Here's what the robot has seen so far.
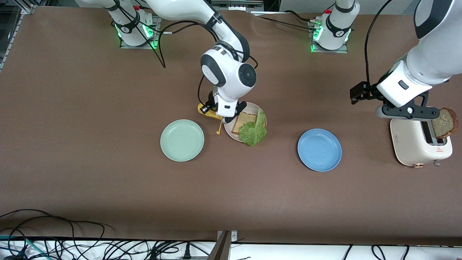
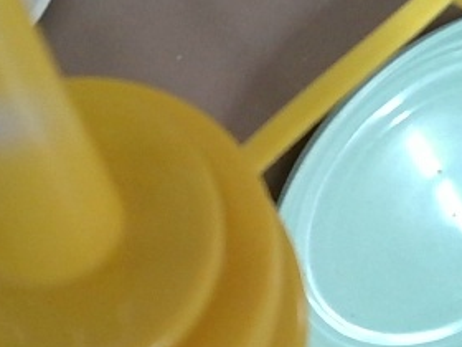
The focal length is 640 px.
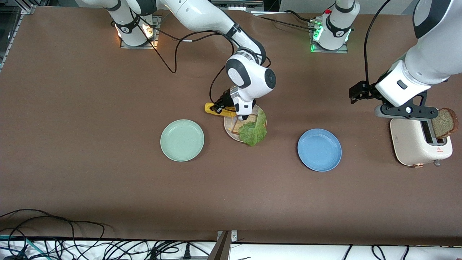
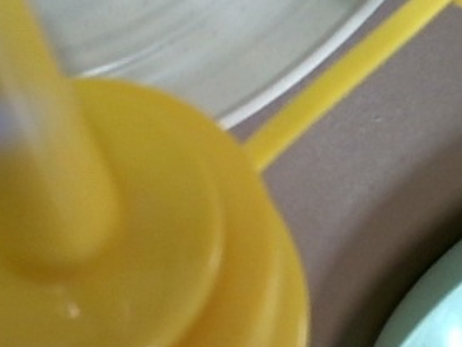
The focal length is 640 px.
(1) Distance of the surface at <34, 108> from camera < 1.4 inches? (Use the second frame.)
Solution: no
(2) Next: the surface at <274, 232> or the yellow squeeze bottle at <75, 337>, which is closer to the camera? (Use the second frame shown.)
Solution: The yellow squeeze bottle at <75, 337>, by the look of it.
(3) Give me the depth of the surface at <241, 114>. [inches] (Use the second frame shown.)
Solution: The surface at <241, 114> sits about 10 inches away.
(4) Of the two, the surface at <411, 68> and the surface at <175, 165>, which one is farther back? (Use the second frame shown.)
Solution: The surface at <411, 68> is farther.
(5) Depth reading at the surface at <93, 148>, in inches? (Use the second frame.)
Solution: 4 inches.
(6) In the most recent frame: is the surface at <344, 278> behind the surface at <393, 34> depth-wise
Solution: yes
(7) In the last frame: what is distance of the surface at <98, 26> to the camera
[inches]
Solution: The depth is 6 inches.
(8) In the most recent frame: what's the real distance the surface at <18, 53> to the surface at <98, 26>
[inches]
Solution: approx 2 inches
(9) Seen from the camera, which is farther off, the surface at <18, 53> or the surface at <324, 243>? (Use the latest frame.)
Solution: The surface at <324, 243> is deeper.
